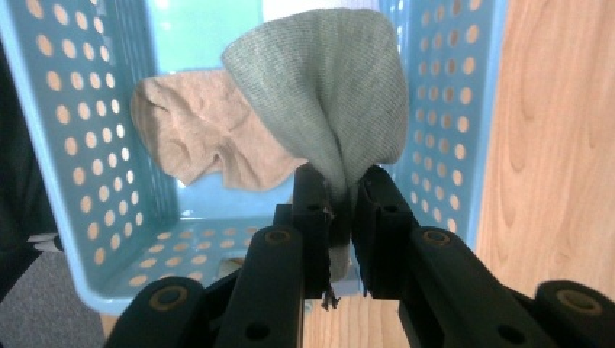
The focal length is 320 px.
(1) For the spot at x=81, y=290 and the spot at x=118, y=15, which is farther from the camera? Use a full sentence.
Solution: Ranking the spot at x=81, y=290 and the spot at x=118, y=15 by depth, the farther comes out as the spot at x=118, y=15.
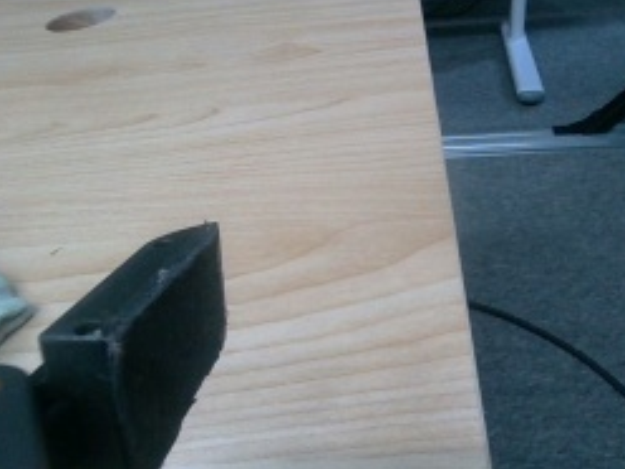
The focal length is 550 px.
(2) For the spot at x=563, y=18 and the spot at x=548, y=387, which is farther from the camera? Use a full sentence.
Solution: Ranking the spot at x=563, y=18 and the spot at x=548, y=387 by depth, the farther comes out as the spot at x=563, y=18.
